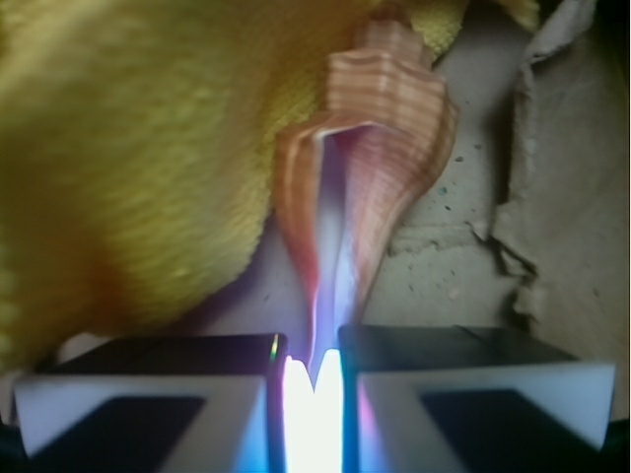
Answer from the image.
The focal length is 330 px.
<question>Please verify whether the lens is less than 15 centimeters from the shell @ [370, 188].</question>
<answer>yes</answer>
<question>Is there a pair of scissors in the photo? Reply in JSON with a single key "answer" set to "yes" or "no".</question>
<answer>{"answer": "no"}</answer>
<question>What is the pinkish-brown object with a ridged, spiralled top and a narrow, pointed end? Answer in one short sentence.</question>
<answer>It is a seashell.</answer>
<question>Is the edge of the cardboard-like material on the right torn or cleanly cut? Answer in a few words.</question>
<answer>Torn and ragged</answer>
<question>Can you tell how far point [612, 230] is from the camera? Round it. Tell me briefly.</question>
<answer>8 centimeters.</answer>
